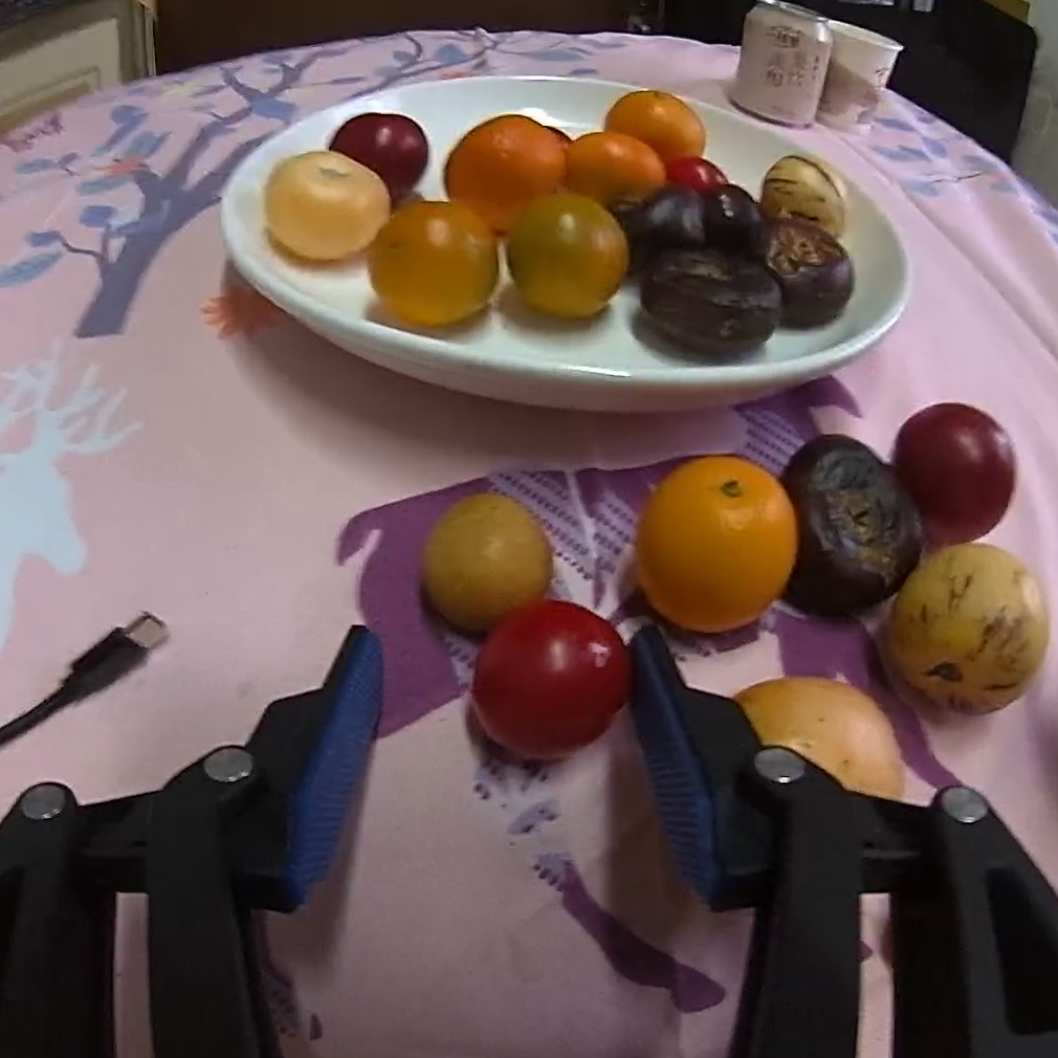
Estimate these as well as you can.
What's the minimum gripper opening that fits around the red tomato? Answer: 1.1 inches
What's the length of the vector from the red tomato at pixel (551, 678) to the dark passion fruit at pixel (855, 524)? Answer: 3.4 inches
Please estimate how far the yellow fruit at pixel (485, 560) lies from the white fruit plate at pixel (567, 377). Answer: 1.7 inches
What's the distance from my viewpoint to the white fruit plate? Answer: 5.4 inches
